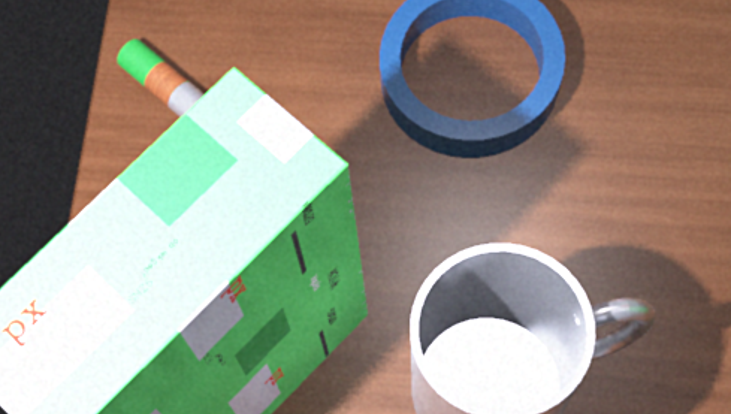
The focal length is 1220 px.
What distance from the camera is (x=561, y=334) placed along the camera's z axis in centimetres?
57.9

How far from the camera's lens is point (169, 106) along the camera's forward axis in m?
0.67

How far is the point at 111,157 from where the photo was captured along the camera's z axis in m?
0.68

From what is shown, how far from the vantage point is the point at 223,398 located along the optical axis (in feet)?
1.74

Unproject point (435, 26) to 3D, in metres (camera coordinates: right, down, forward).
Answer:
(0.039, -0.101, 0.696)

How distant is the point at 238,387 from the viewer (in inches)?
21.21

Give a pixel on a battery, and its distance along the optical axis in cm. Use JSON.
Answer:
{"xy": [159, 76], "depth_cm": 67.2}

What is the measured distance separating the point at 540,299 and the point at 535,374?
0.06 metres

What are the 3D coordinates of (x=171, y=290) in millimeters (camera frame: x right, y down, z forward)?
(-70, 30, 436)

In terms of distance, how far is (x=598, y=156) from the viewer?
664mm

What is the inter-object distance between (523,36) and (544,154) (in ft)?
0.23

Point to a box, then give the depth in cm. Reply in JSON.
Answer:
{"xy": [178, 302], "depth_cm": 43.4}

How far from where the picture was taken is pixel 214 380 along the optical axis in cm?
50.3

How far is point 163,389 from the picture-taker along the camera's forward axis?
46.0cm

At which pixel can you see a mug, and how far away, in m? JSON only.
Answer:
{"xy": [507, 348], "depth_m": 0.623}
